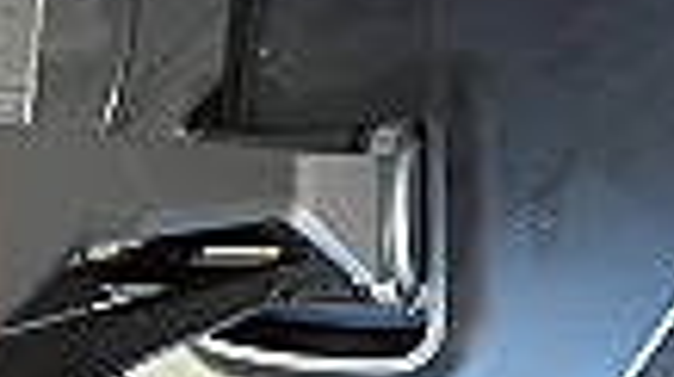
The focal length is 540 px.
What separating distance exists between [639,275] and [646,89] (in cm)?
12.5

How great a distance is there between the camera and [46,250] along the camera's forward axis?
5.31 inches

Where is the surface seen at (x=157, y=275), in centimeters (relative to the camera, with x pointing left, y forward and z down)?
(8.8, 27.2, 4.3)

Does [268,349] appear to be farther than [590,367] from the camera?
Yes

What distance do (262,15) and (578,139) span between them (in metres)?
0.303

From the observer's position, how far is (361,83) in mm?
458

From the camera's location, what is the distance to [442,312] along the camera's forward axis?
0.366m

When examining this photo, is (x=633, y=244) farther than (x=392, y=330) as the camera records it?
No

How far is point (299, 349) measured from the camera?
41.7 cm

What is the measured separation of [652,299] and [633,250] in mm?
34

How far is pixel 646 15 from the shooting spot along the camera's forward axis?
0.357 meters

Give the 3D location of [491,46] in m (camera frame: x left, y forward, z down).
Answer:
(-0.115, 0.395, -0.105)

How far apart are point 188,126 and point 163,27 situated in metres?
0.132

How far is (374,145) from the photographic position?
1.102 ft

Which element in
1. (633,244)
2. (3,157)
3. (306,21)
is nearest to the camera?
(3,157)

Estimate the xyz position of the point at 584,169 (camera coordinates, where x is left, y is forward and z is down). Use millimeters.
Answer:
(-171, 362, -13)

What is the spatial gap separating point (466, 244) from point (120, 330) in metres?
0.270

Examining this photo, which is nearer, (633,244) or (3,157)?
(3,157)

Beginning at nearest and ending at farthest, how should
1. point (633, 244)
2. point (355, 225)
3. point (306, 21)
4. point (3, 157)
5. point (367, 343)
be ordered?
1. point (3, 157)
2. point (355, 225)
3. point (633, 244)
4. point (367, 343)
5. point (306, 21)

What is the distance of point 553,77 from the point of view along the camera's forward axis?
14.81 inches

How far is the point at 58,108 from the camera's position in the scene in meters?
0.550

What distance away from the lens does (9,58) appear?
3.159ft

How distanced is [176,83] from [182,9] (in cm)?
7.0
